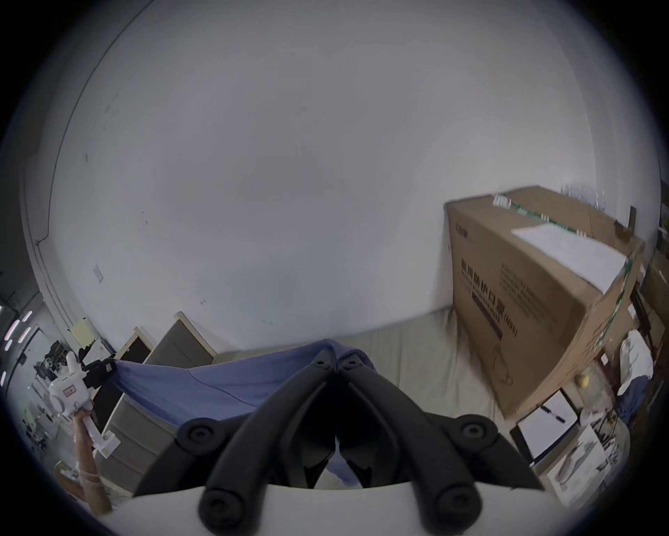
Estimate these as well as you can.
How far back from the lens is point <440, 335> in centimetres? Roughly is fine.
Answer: 74 cm from the camera.
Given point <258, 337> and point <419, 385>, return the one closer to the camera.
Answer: Point <419, 385>, it seems.
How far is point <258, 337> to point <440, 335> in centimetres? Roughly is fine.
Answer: Roughly 94 cm in a straight line.
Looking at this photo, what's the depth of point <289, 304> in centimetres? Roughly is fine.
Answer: Point <289, 304> sits about 90 cm away.
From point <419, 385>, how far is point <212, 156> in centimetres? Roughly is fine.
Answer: ~115 cm
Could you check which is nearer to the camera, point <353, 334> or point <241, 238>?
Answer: Point <241, 238> is the nearer one.
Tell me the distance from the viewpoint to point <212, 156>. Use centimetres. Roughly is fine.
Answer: It's about 59 cm away.
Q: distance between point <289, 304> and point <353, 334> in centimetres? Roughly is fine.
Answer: Best guess: 35 cm.
